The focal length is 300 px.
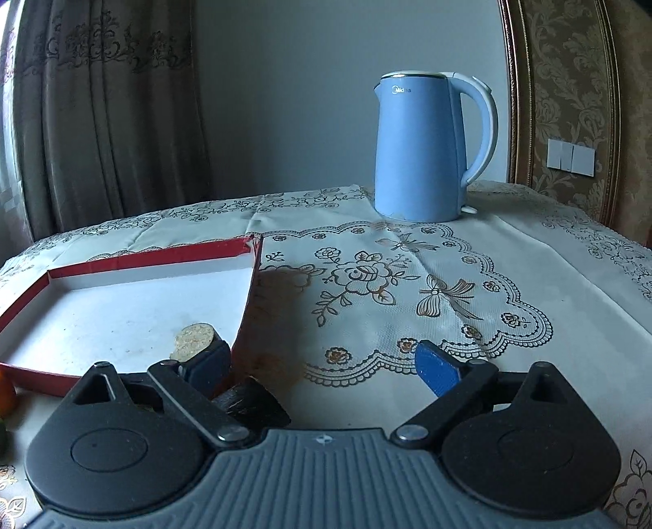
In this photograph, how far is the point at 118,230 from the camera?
1.680ft

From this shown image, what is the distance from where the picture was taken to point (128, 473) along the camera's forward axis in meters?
0.038

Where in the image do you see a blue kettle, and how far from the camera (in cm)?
(424, 147), 39.4 cm

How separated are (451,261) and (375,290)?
102 mm

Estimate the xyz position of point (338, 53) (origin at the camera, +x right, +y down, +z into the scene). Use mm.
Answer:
(54, -786, 901)

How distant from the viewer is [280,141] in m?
1.125

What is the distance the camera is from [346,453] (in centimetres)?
5.2

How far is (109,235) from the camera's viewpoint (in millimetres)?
482

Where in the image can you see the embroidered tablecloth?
[407,285]

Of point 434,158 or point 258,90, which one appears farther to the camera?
point 258,90

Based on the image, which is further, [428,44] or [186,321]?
[428,44]

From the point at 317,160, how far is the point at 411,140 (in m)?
0.775

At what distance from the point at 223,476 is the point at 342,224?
406 millimetres

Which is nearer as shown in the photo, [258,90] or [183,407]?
[183,407]

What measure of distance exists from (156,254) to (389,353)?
266 mm

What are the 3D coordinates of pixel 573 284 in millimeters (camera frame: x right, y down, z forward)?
(275, 15, 252)

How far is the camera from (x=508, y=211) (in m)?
0.471

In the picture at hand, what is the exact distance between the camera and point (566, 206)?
20.04 inches

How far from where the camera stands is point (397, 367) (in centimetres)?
19.2
